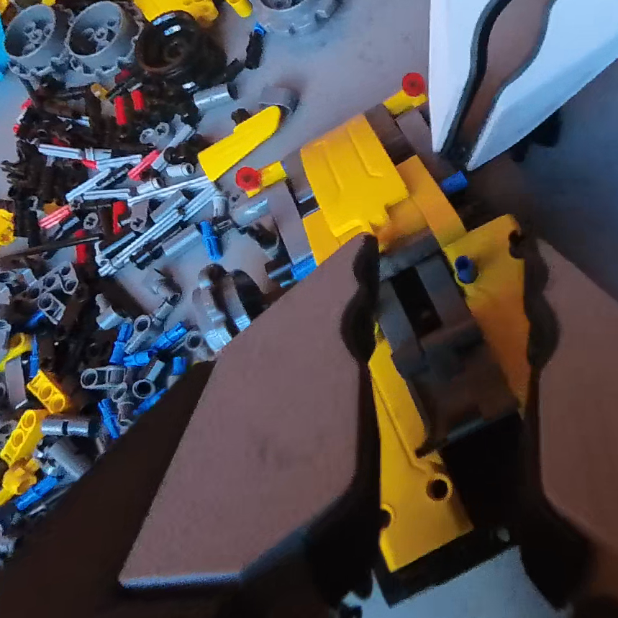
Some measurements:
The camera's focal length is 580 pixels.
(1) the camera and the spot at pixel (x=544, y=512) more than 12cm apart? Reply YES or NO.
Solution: NO.
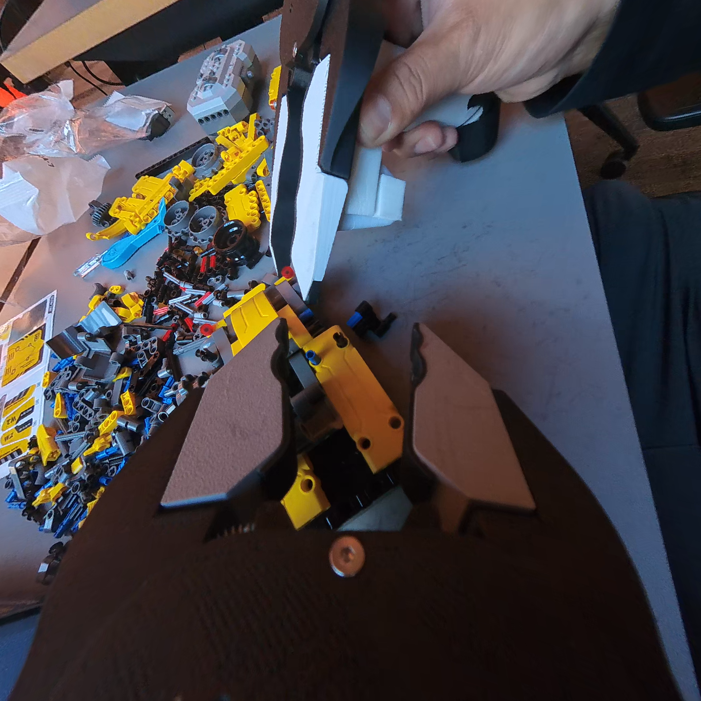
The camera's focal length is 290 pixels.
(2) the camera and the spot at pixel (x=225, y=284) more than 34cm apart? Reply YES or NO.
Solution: NO.
